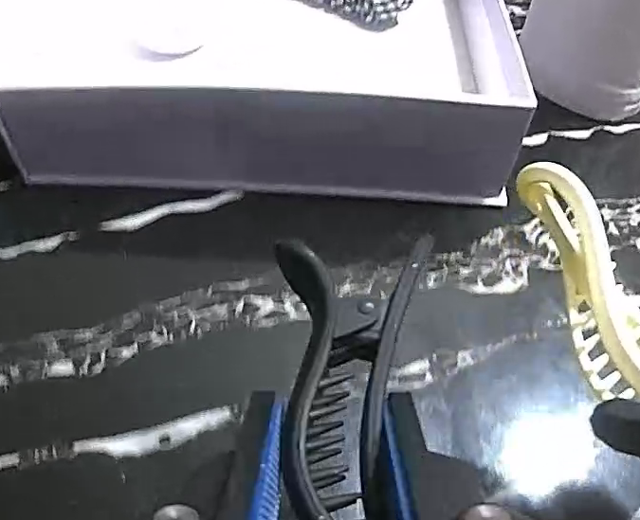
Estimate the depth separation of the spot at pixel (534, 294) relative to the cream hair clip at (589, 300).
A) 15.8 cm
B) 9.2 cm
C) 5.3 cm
B
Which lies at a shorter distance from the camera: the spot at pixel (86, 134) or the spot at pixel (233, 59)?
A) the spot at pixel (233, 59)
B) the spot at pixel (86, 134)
B
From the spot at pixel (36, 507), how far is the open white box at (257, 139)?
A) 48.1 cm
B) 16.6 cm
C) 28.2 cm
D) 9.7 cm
B
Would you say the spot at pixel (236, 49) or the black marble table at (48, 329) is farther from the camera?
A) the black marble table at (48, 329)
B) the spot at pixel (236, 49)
B
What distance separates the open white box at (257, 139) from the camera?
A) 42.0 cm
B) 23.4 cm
B
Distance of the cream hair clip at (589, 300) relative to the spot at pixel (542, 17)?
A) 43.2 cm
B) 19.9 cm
B
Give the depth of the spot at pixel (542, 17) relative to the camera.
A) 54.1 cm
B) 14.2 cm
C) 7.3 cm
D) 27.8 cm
D
